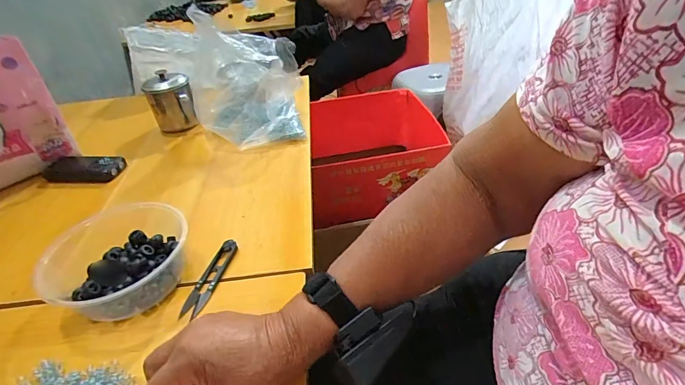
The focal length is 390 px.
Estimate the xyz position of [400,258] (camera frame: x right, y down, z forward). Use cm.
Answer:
(4.7, 5.3, 31.3)

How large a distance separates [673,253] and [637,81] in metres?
0.07

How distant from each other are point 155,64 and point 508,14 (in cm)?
80.4

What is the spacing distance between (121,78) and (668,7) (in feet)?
4.41

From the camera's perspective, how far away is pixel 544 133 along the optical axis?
0.767ft

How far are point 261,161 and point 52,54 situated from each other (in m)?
0.86

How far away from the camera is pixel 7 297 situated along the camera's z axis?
42.9 cm

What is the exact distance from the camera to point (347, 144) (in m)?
1.19

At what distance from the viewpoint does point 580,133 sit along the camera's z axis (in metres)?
0.21

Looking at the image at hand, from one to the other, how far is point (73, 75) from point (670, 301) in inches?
53.95

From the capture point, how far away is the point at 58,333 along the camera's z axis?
1.259 feet

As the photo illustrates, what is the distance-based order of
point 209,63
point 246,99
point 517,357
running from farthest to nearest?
point 209,63, point 246,99, point 517,357

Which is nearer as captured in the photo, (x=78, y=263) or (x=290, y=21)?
(x=78, y=263)

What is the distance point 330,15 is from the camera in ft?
4.70

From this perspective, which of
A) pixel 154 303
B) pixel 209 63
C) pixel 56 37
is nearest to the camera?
pixel 154 303

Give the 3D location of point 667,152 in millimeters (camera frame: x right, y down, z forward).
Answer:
(134, -16, 161)

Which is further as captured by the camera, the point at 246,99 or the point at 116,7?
the point at 116,7

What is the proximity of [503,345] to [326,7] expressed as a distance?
1.35 metres

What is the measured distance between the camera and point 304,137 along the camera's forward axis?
657 mm

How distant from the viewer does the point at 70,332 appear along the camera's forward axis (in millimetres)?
383

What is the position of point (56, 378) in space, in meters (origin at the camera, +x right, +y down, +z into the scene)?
(-0.249, 0.162, 0.338)

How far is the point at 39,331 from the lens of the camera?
0.39m

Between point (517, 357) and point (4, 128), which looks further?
point (4, 128)
